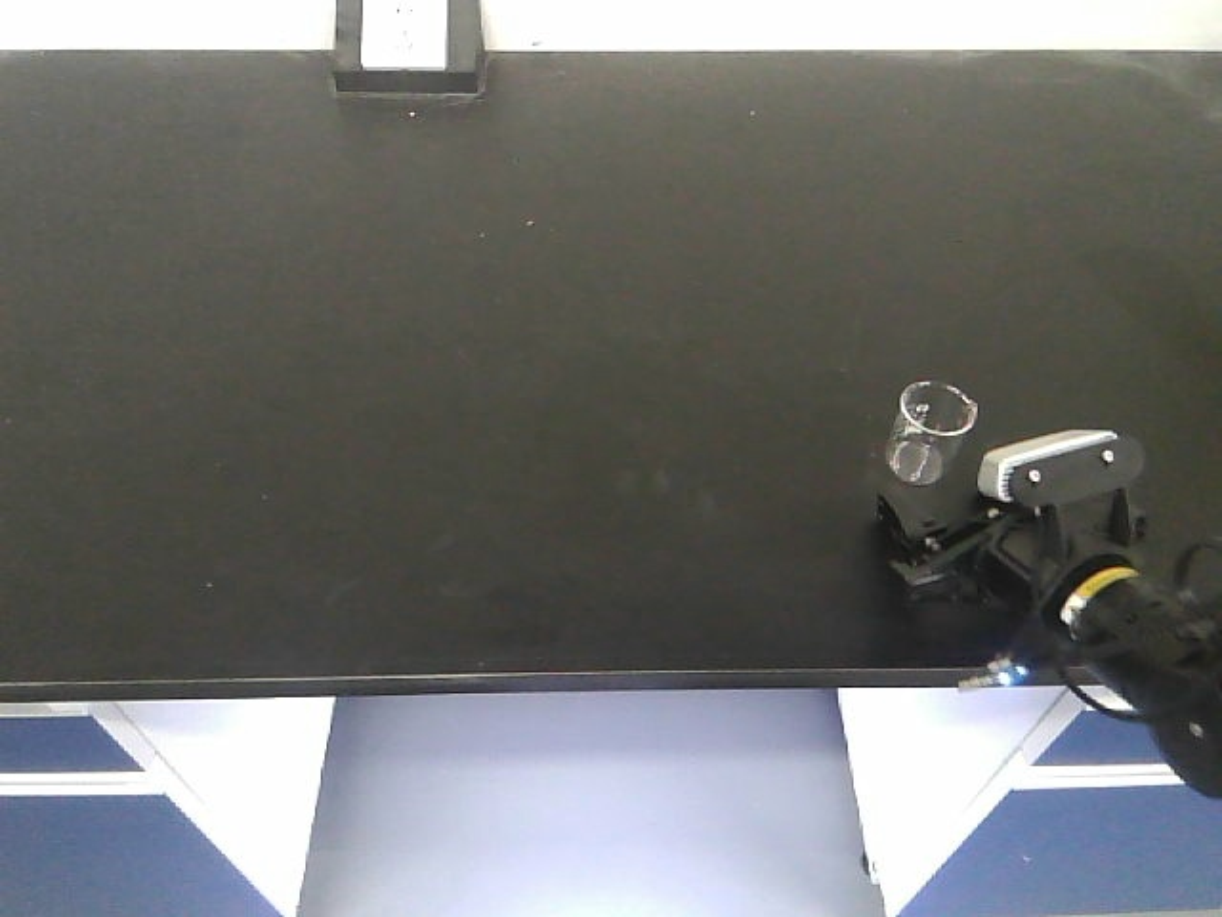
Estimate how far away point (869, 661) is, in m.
0.568
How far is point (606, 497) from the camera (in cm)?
64.7
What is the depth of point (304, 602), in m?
0.587
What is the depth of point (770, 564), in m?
0.609
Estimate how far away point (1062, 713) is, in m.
0.692
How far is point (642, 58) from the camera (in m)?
1.037
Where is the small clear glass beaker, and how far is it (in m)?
(930, 413), 0.648 m
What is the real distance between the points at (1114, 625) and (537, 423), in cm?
39.7
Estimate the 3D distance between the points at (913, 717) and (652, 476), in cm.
53.6
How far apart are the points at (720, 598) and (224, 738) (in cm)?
54.2
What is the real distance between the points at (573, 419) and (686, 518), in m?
0.119
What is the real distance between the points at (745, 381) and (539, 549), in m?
0.215
